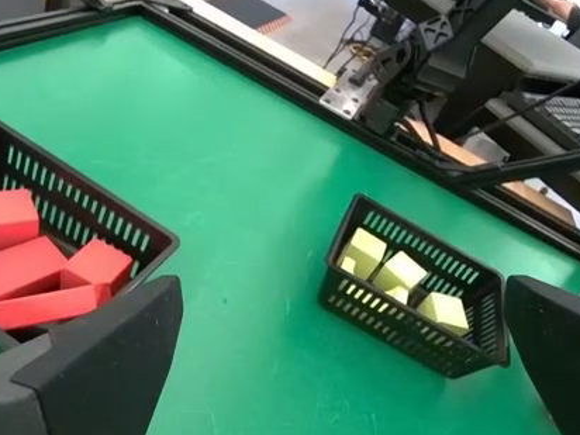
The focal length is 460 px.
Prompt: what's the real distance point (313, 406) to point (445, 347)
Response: ~11.2 cm.

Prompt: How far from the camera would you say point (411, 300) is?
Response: ~43.4 cm.

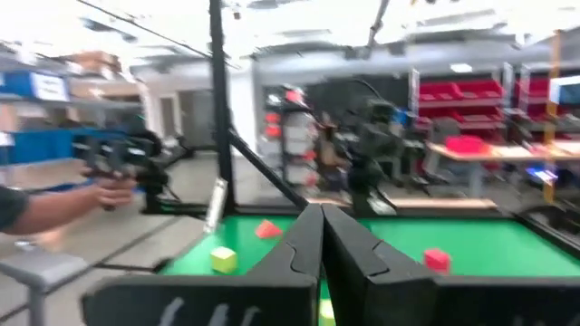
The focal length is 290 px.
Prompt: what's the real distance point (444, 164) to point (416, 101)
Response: ~102.9 cm.

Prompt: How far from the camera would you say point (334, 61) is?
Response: ~446.2 cm.

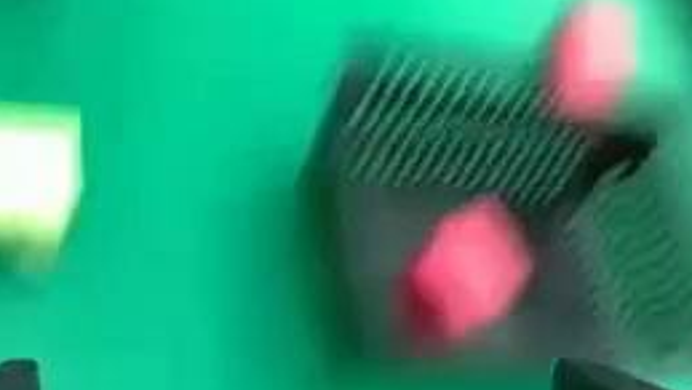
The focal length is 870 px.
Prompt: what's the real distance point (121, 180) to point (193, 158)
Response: ~3.0 cm.

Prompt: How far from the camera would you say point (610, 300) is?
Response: ~35.9 cm.

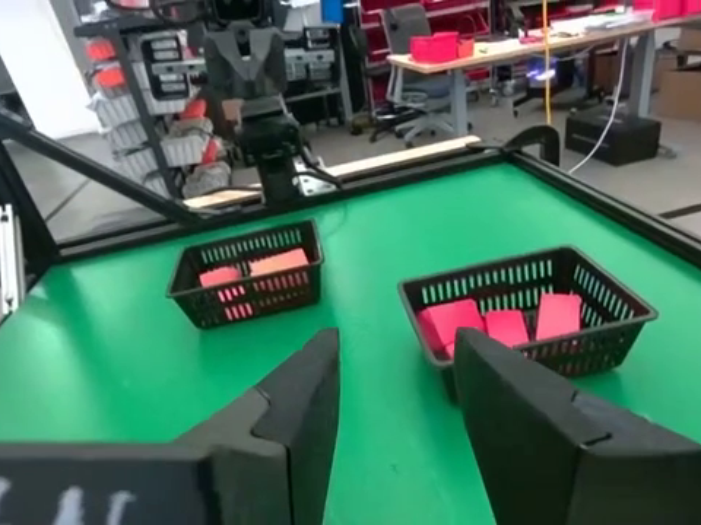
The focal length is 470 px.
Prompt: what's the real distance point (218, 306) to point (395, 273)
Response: ~18.1 cm.

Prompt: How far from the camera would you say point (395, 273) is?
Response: ~49.6 cm.

